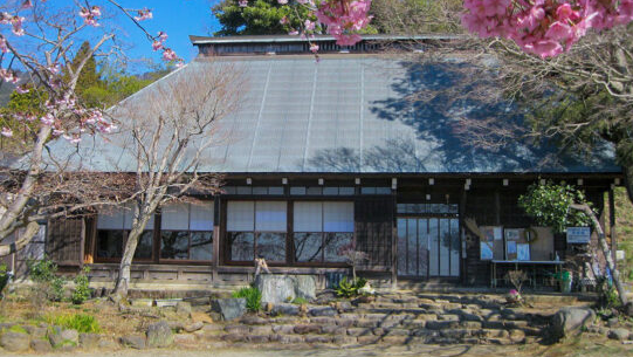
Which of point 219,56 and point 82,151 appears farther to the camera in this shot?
point 219,56

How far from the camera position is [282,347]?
10420 mm

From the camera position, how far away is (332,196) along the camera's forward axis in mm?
14960

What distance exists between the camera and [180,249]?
15.6m

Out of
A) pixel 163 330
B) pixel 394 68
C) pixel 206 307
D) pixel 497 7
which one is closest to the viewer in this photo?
pixel 497 7

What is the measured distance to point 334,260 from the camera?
1500cm

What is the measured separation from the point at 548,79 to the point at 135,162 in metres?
10.5

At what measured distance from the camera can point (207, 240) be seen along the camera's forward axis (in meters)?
15.6

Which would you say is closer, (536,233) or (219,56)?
(536,233)

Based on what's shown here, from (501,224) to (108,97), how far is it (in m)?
16.5

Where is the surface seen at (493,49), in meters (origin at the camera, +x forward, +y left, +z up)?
(11.25, -3.51, 2.55)

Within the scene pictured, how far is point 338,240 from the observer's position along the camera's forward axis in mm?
15129

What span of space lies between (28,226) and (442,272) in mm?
10066

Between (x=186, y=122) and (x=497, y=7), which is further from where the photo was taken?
(x=186, y=122)

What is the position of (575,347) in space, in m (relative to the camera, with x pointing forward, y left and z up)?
(9.24, -4.25, -2.77)

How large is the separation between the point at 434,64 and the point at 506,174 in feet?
17.0

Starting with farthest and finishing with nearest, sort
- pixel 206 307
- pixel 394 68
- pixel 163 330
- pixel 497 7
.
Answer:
pixel 394 68
pixel 206 307
pixel 163 330
pixel 497 7

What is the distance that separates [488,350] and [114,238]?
10718 mm

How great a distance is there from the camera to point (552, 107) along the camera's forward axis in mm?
13804

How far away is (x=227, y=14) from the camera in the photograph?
2840 centimetres

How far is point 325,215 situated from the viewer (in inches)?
597

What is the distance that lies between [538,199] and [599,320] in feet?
11.2

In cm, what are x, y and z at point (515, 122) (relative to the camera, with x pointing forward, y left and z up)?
(1549, -545, 154)
